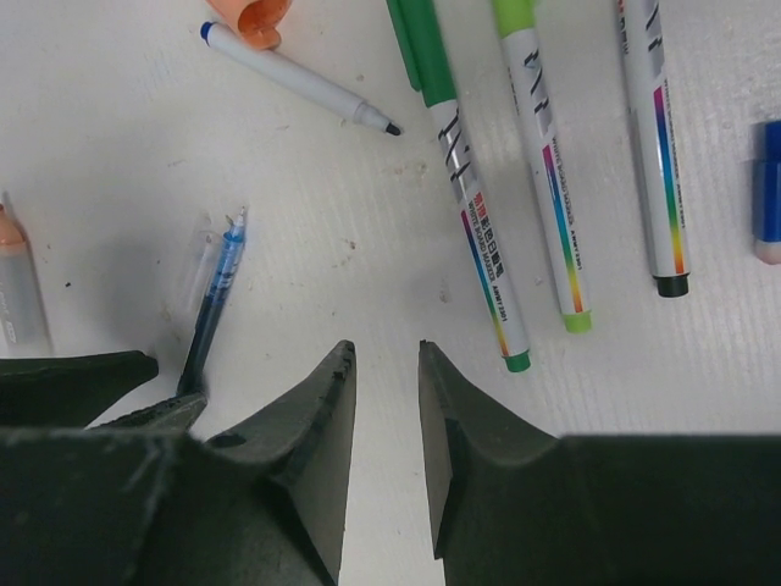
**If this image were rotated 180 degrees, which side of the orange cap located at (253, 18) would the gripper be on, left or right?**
left

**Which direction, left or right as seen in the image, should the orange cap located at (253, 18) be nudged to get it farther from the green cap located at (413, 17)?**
left

